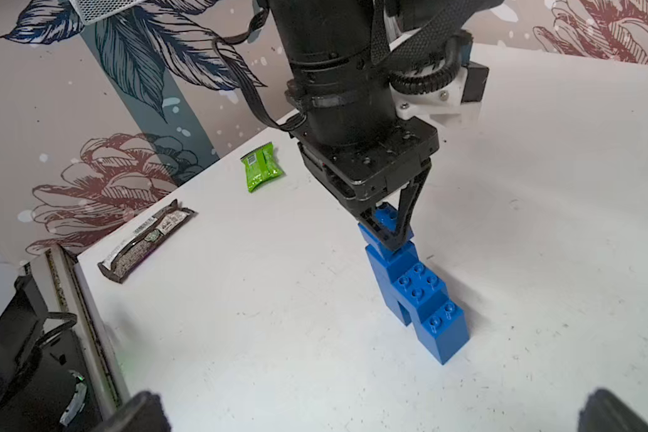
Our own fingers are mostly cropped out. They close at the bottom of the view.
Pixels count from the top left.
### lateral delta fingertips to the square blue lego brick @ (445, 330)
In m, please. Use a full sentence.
The off-center distance of the square blue lego brick @ (445, 330) from the gripper centerline is 0.054 meters to the right.

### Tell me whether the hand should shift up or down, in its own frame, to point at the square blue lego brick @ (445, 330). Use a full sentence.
In the end effector's frame, the vertical direction toward the square blue lego brick @ (445, 330) is down.

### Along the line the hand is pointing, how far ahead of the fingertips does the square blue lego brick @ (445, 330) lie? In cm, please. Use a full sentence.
The remaining forward travel before the fingers are even with the square blue lego brick @ (445, 330) is 18.1 centimeters.

